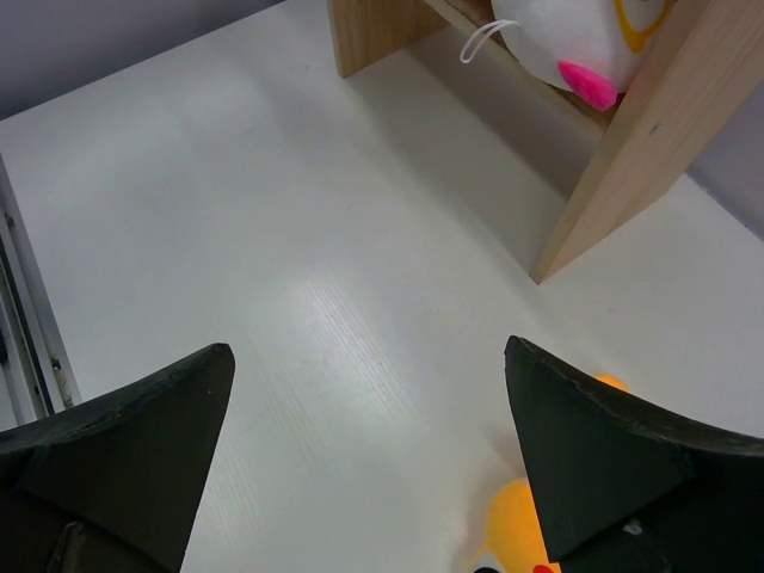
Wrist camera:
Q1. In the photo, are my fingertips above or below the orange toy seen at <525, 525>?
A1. In the photo, the fingertips are above the orange toy seen at <525, 525>.

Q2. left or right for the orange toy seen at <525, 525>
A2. Right, no doubt.

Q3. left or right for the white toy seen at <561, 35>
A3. Right, no doubt.

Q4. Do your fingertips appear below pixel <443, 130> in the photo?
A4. Yes.

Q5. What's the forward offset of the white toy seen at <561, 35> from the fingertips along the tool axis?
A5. Approx. 20.6 cm.

